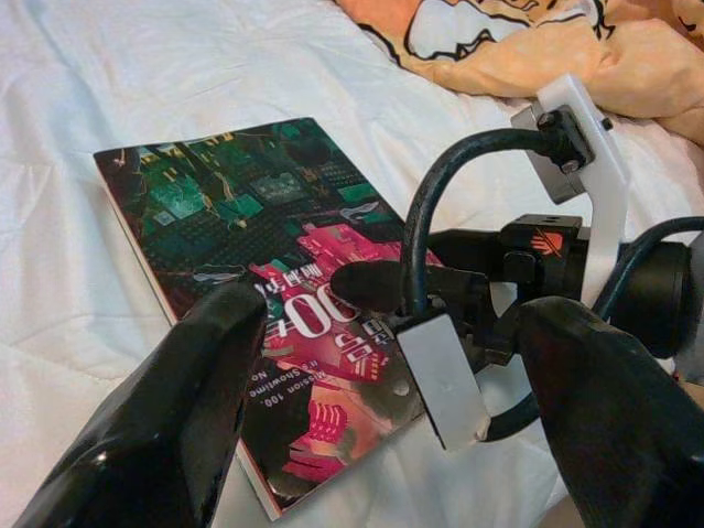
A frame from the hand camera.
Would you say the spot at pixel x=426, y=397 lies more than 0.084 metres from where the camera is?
yes
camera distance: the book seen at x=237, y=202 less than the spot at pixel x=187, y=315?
no
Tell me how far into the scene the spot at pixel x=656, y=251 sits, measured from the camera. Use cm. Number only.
16.2
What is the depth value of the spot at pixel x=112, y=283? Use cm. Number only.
21.1
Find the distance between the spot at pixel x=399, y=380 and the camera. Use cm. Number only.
19.9
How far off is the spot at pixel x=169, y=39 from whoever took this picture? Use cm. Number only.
36.9
